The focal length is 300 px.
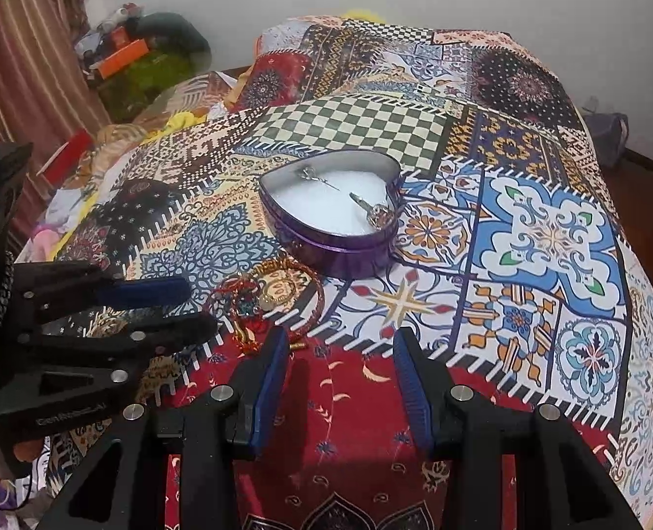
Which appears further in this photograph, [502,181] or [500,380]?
[502,181]

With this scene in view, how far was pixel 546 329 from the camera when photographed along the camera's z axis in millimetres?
135

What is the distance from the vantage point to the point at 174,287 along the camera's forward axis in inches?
6.82

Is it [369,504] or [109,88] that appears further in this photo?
[109,88]

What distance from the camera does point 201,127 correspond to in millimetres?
342

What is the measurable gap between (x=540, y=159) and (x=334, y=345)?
279 mm

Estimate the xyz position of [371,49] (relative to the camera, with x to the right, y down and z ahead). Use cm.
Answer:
(9.1, -45.0, 51.2)

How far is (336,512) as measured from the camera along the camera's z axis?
0.254ft

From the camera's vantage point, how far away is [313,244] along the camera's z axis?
17.0 cm

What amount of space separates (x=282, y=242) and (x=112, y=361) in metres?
0.129

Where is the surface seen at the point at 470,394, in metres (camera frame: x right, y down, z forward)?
(0.040, 0.037, 0.073)

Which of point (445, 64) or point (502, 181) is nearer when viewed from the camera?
point (502, 181)

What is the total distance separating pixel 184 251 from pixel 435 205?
0.195 metres

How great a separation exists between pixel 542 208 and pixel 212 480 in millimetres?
271

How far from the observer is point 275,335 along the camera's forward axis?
0.112m

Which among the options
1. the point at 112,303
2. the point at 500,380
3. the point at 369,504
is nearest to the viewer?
the point at 369,504

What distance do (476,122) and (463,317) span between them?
24.7 centimetres

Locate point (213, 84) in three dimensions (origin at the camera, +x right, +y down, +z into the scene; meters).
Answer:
(-0.414, -0.646, 0.895)

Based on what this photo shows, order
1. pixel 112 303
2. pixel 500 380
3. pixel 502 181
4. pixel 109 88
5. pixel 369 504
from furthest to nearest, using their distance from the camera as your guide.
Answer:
1. pixel 109 88
2. pixel 502 181
3. pixel 112 303
4. pixel 500 380
5. pixel 369 504

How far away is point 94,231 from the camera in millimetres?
246

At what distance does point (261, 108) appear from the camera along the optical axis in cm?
34.2

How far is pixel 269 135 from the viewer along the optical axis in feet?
0.973

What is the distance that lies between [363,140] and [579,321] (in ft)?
0.804
